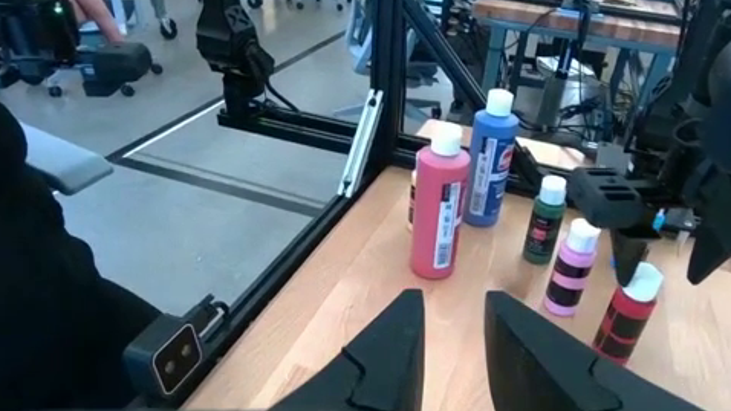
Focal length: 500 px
Query: jaws left of the cap at (644, 286)? Write 1 for yes and 0 for no.
Result: 1
Query: The cap at (644, 286) doesn't move. Which way, right or left, does the pink bottle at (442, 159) need to travel in the image to reach it?
Result: right
Query: In image coordinates, must the cap at (644, 286) move up or down to reach the pink bottle?
Result: up
